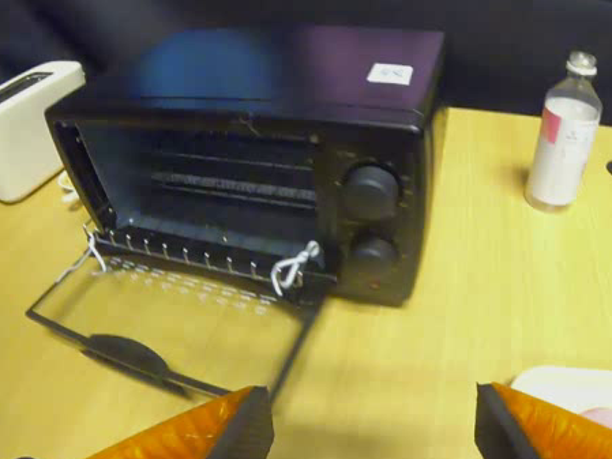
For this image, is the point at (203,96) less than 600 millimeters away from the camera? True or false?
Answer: True.
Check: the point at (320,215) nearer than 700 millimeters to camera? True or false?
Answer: True.
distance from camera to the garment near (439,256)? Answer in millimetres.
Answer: I don't see the garment anywhere in the frame.
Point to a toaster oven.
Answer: (256,162)
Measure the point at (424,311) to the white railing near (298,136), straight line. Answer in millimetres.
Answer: This image doesn't seem to have a white railing in it.
